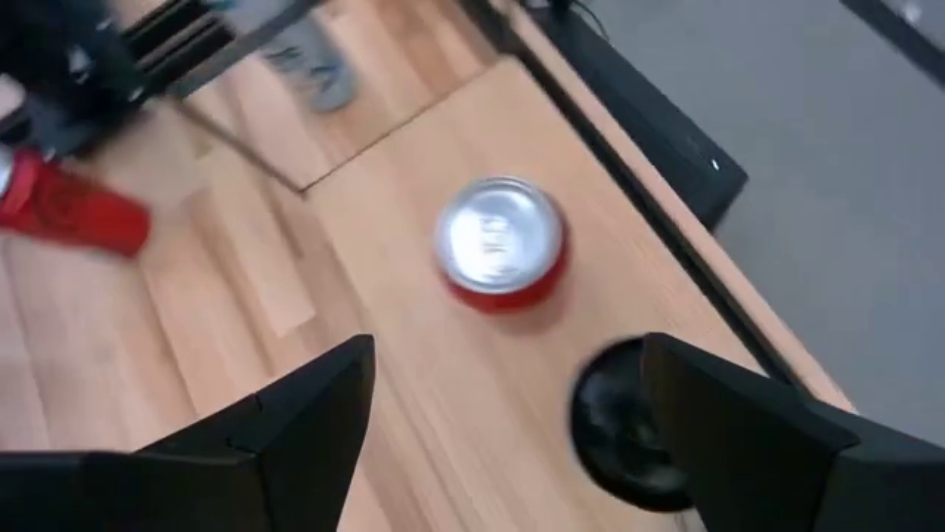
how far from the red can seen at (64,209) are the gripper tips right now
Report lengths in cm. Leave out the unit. 43.0
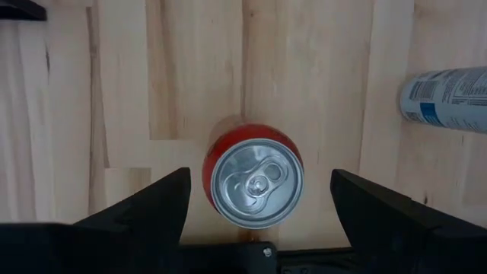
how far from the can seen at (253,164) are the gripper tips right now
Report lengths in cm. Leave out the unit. 3.0
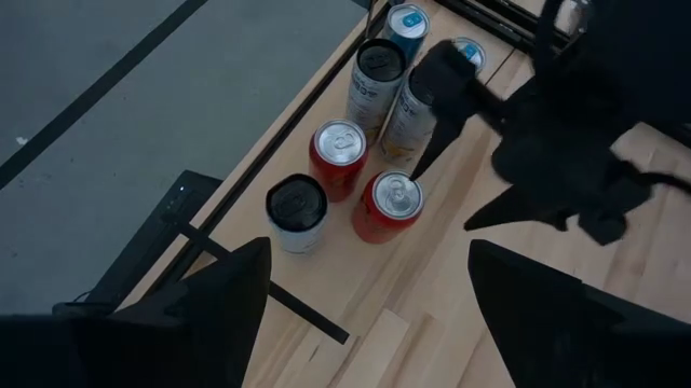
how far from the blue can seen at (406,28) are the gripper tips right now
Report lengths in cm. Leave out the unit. 37.9
